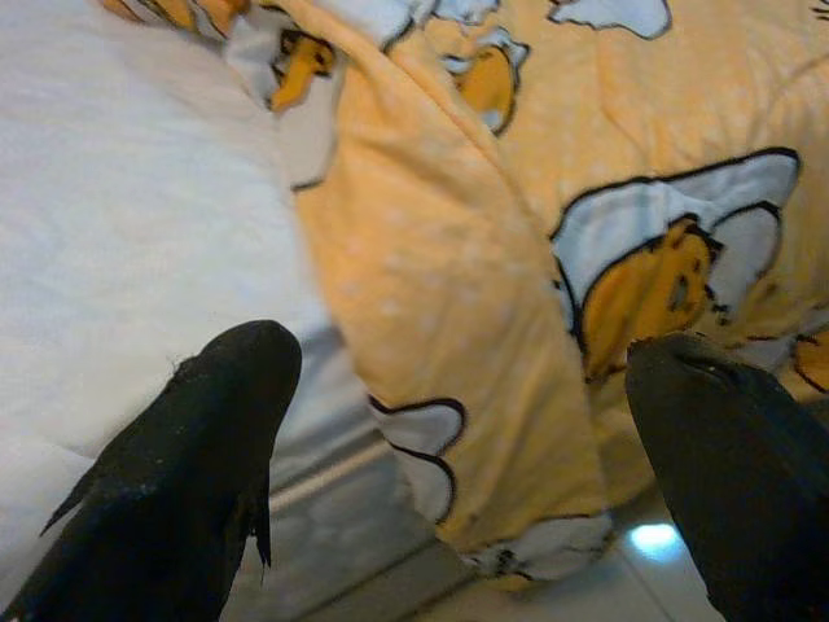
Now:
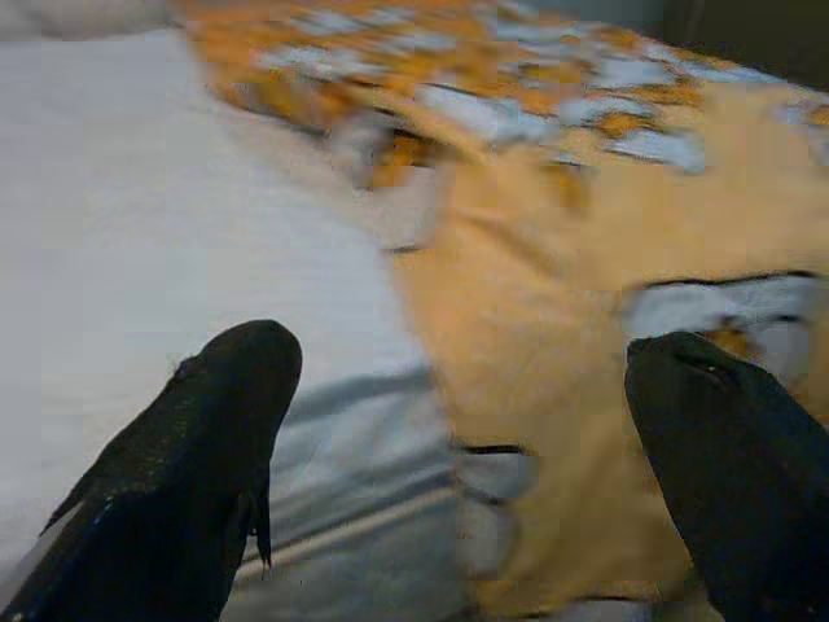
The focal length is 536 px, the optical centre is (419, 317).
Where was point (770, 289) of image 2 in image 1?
[738, 175]
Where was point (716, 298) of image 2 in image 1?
[667, 196]
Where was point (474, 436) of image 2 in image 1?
[394, 395]
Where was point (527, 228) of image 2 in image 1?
[431, 148]
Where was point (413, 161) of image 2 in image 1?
[314, 68]
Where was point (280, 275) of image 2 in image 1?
[169, 232]
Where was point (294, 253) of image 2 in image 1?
[186, 202]
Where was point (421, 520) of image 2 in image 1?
[363, 474]
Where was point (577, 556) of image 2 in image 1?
[531, 487]
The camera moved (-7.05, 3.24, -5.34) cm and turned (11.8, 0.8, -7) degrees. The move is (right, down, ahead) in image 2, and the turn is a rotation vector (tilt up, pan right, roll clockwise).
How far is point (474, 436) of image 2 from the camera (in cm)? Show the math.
In image 1: (394, 395)
Lens distortion: small
With the camera's turn undone = (394, 395) rotated by (-11.8, -0.8, 7) degrees = (368, 508)
Shift in x = 368 - 474 = -106 px
Pixels from centre = 368 - 419 = -51 px
Depth = (focal length * move right - pixels from centre * move ahead) / shift = (536 * (-7.05) - (-51) * (-5.34)) / (-106) = (-3778.8 - 272.34) / (-106) = -4051.14 / (-106) = 38.2 cm
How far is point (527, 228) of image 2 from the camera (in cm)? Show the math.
In image 1: (431, 148)
Lens distortion: small
With the camera's turn undone = (431, 148) rotated by (-11.8, -0.8, 7) degrees = (436, 265)
Shift in x = 436 - 527 = -91 px
Pixels from centre = 436 - 419 = 17 px
Depth = (focal length * move right - pixels from centre * move ahead) / shift = (536 * (-7.05) - 17 * (-5.34)) / (-91) = (-3778.8 - (-90.78)) / (-91) = -3688.02 / (-91) = 40.5 cm
